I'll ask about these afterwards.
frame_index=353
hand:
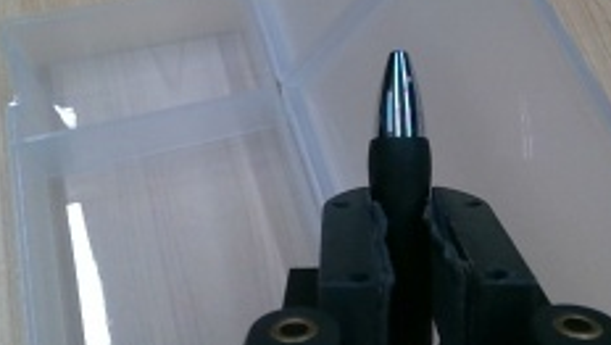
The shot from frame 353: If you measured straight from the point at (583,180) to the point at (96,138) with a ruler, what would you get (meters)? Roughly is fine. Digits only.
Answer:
0.15
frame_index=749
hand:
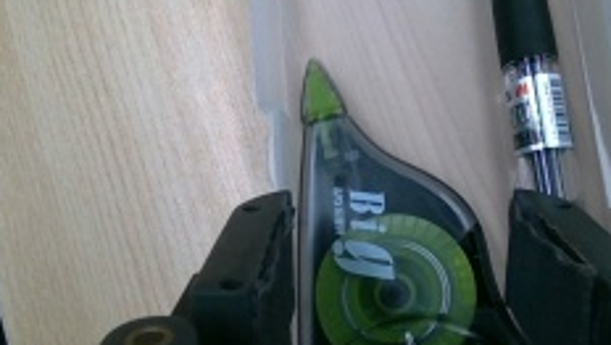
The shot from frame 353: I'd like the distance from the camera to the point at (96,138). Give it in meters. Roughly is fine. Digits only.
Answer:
0.18
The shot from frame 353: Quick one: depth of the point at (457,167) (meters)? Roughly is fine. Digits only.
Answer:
0.18
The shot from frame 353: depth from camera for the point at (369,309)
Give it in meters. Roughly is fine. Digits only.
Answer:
0.07
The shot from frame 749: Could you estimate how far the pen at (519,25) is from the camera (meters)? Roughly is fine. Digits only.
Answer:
0.12
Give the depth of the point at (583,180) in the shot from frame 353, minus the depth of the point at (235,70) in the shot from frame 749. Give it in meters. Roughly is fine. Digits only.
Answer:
0.04
